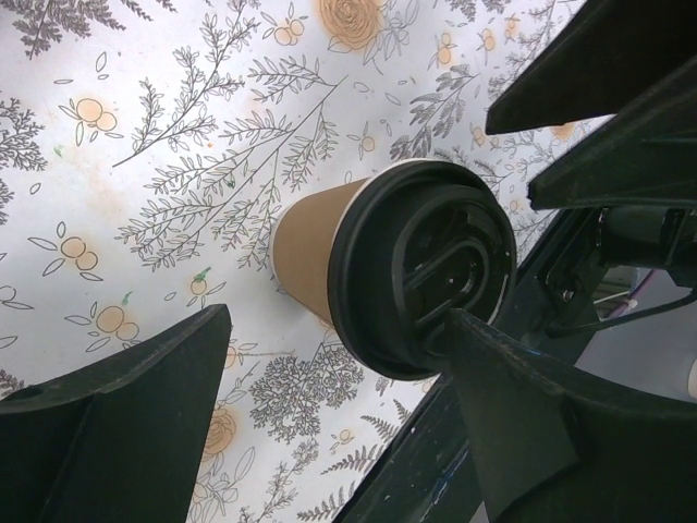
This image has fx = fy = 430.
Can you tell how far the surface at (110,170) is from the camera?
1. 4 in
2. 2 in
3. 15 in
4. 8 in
4. 8 in
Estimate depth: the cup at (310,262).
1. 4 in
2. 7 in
2. 7 in
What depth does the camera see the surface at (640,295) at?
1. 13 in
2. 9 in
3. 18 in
3. 18 in
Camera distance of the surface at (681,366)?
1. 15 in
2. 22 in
2. 22 in
